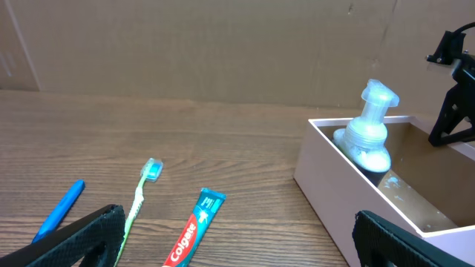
Operator: Which way, left or right, should the robot turn its wrist to bring the green toothbrush at x=152, y=167 to the middle of the picture?
Robot: left
Operator: To measure how far the green toothbrush at x=152, y=167 is from the gripper, holding the tape's zero end at the green toothbrush at x=152, y=167, which way would the tape run as seen from the camera, left or right?
Robot: right
